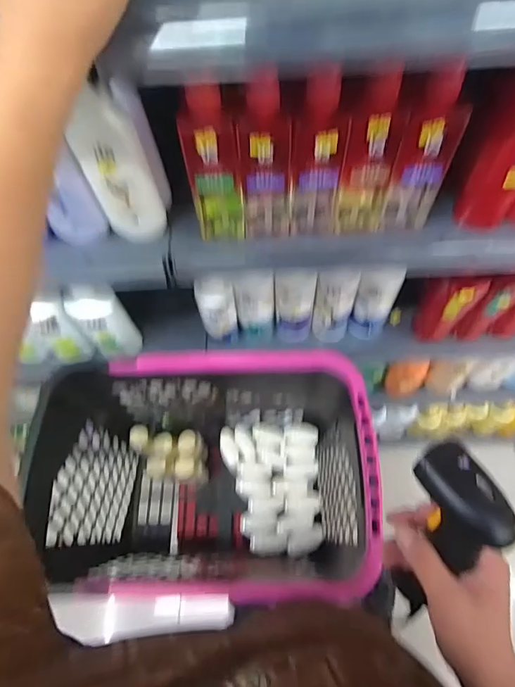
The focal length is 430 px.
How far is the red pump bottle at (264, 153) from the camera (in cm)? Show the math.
Endpoints: (264, 70), (264, 236)
True size ~ 19.8 cm
Apparent size = 236 - 70 = 166 px
Distance from the camera = focal length * true size / apparent size = 430 * 19.8 / 166 = 51.3 cm
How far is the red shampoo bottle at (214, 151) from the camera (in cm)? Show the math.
Endpoints: (199, 84), (222, 238)
True size ~ 19.0 cm
Apparent size = sqrt((222 - 199)**2 + (238 - 84)**2) = 156 px
Distance from the camera = focal length * true size / apparent size = 430 * 19.0 / 156 = 52.4 cm
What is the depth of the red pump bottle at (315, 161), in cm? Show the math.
Endpoints: (329, 67), (308, 234)
True size ~ 20.2 cm
Apparent size = sqrt((329 - 308)**2 + (234 - 67)**2) = 168 px
Distance from the camera = focal length * true size / apparent size = 430 * 20.2 / 168 = 51.7 cm
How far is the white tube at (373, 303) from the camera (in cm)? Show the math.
Endpoints: (385, 267), (367, 339)
True size ~ 14.2 cm
Apparent size = sqrt((385 - 367)**2 + (339 - 267)**2) = 74 px
Distance from the camera = focal length * true size / apparent size = 430 * 14.2 / 74 = 82.5 cm
